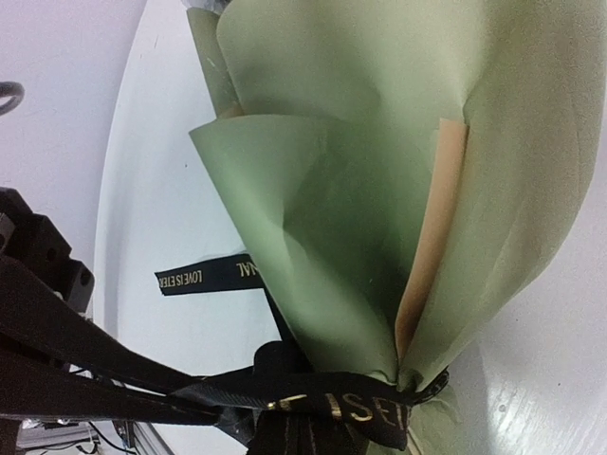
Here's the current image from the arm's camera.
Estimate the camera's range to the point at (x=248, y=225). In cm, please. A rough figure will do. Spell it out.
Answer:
Nine centimetres.
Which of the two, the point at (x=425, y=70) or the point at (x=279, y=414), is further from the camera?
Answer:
The point at (x=425, y=70).
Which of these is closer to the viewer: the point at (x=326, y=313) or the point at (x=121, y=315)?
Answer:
The point at (x=326, y=313).
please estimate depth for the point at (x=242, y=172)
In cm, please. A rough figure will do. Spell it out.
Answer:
Nine centimetres.
